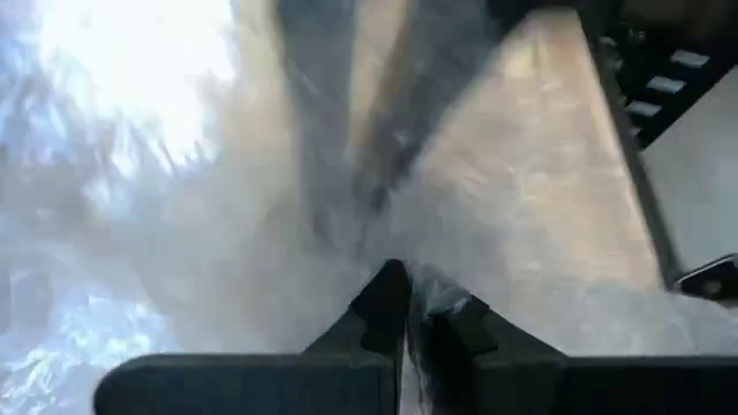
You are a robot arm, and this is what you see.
Operator: What distance separates pixel column 388, row 269 from the camera? Use inches. Roughly is fine. Number only.
Robot: 4
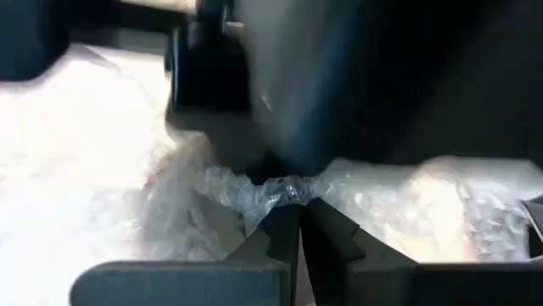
Operator: What distance separates pixel column 315, row 223 from the camera? Use inches. Roughly is fine. Number only.
Robot: 3
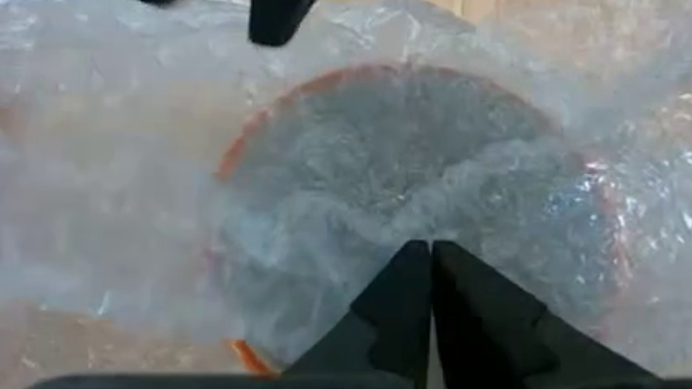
Operator: What distance separates pixel column 194, row 356 from the camera? Use inches. Roughly is fine. Number only.
Robot: 8
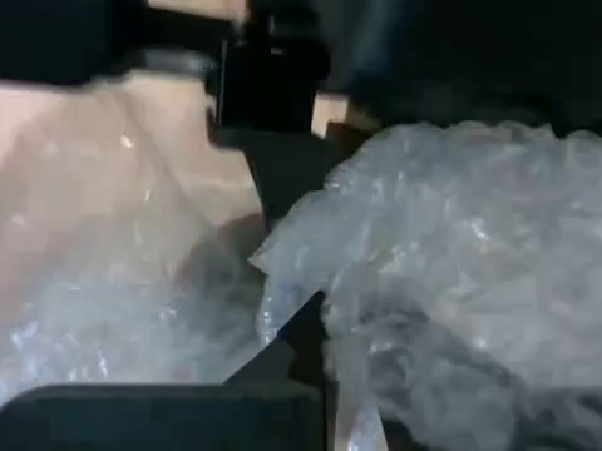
Operator: What distance separates pixel column 21, row 194 from the camera? Use inches. Roughly is fine. Number only.
Robot: 11
